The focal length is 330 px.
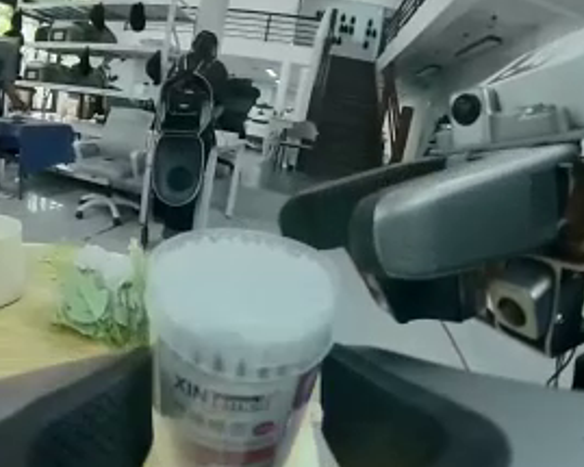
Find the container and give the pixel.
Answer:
(237, 359)

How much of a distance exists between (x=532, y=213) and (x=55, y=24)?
391.0cm

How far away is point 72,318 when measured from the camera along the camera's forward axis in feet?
0.942

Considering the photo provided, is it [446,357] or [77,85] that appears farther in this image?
[77,85]

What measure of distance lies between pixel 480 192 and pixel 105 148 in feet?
9.080

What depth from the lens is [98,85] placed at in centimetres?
258.0

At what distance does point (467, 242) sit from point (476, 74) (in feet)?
19.160

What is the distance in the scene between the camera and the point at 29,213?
6.587 ft

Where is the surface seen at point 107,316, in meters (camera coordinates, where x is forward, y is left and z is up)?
(0.304, 0.186, -0.090)

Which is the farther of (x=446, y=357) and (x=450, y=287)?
(x=446, y=357)

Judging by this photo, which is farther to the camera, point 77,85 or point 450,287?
point 77,85

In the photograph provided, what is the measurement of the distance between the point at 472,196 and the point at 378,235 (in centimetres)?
3.3

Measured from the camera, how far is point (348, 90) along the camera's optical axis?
22.525 feet

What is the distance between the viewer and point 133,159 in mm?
2206

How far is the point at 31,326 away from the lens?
11.31 inches

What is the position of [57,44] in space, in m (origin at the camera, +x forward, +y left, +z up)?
(2.335, 2.234, 1.817)

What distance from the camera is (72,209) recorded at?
2307 mm

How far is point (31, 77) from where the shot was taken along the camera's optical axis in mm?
2623
